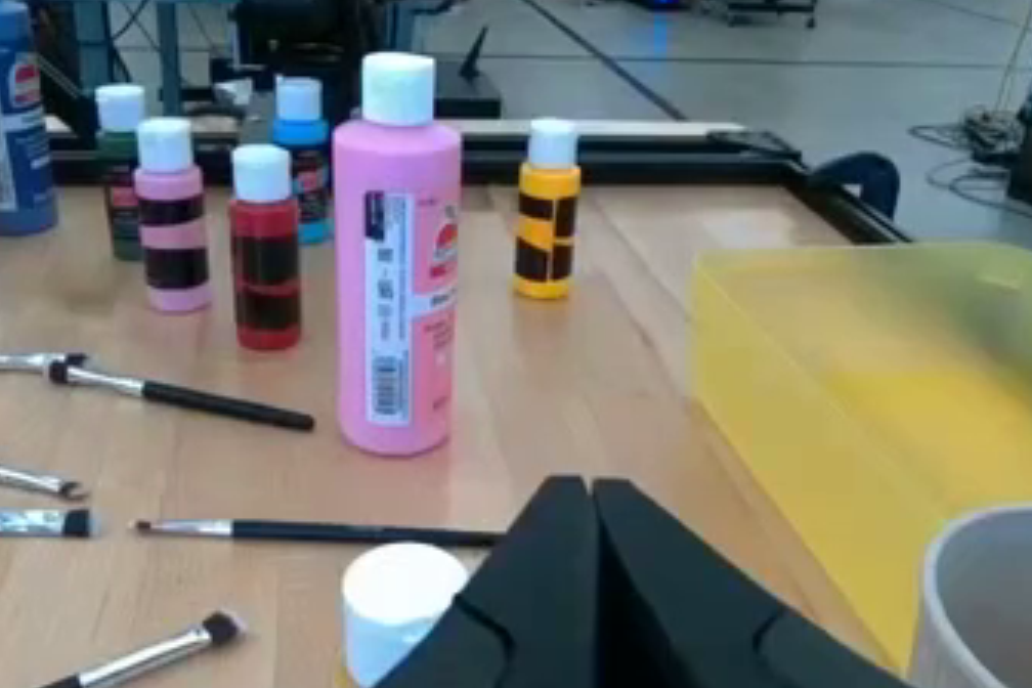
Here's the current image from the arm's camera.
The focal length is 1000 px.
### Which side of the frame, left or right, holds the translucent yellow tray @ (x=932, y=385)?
right

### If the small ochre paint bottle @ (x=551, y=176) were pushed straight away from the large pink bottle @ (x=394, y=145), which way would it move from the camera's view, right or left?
right

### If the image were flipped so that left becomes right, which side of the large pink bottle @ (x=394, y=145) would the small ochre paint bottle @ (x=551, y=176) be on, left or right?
left

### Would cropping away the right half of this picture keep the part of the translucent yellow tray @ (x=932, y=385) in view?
no

